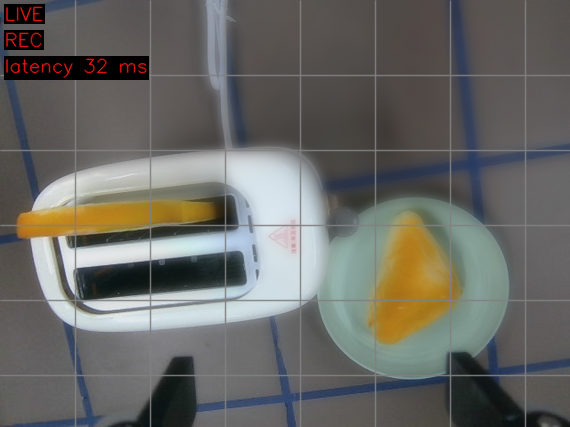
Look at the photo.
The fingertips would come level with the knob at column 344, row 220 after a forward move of 16.2 centimetres.
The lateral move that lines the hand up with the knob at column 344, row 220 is 3.2 centimetres right.
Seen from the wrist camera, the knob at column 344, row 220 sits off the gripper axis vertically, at 3.8 centimetres up.
